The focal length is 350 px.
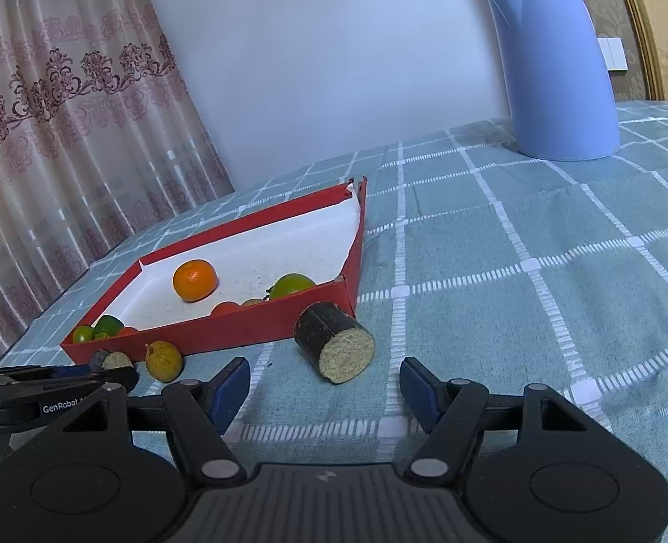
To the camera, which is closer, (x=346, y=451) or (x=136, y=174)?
(x=346, y=451)

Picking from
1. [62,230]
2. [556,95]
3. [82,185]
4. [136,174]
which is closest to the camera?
[556,95]

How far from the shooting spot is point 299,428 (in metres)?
0.165

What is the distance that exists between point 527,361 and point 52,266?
4.125 ft

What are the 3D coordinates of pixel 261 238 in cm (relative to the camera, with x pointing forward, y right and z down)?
(40.1, -8.2, -3.8)

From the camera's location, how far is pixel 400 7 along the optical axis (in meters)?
0.819

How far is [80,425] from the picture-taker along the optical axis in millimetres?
64

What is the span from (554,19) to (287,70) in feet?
3.309

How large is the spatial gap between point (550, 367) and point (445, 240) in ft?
0.489

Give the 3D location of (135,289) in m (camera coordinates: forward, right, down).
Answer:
(0.418, -0.261, 0.023)

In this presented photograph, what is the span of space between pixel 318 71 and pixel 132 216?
797 millimetres

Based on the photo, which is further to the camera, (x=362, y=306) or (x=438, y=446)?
(x=362, y=306)

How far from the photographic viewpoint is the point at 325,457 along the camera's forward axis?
0.473ft

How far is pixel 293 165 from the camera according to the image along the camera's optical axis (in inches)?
50.83

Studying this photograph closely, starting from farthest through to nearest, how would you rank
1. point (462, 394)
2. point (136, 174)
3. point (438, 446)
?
point (136, 174) > point (462, 394) > point (438, 446)

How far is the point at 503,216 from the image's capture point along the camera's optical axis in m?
0.271

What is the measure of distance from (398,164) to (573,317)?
37.9 centimetres

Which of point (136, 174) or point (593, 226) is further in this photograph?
point (136, 174)

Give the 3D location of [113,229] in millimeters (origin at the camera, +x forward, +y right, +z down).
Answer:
(1061, -765, -150)

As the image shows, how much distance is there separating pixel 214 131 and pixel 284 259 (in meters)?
1.233

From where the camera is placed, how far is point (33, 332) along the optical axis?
1.602 ft

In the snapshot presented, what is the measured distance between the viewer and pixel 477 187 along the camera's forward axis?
33.7 centimetres

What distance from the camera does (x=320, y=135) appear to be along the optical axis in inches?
46.47
